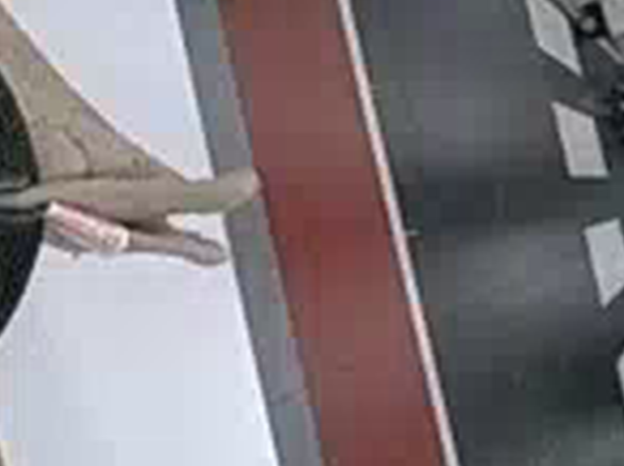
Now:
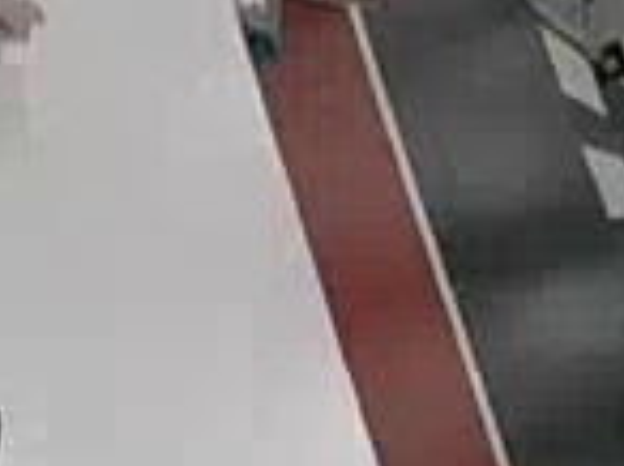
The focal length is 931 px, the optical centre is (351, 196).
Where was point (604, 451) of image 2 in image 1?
[541, 400]
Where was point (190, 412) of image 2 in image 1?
[65, 296]
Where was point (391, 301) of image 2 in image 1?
[342, 237]
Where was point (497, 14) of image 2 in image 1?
out of view
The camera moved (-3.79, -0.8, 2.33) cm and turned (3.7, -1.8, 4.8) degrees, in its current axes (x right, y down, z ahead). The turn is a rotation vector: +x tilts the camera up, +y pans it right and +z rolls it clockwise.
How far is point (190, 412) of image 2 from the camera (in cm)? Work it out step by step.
Same point in image 1: (65, 296)
Lens distortion: small
With the camera's turn undone = (65, 296) rotated by (-3.7, 1.8, -4.8) degrees = (106, 379)
Parallax in x = 106 - 190 = -84 px
Pixels from centre = 106 - 351 = -245 px
Depth = (focal length · move right - pixels from centre · move ahead) / parallax = (931 · (-3.79) - (-245) · 2.33) / (-84) = (-3528.49 - (-570.85)) / (-84) = -2957.64 / (-84) = 35.2 cm
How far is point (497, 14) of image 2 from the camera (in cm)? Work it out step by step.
Same point in image 1: out of view, so can't triangulate
Depth by eye ≈ 575.0 cm
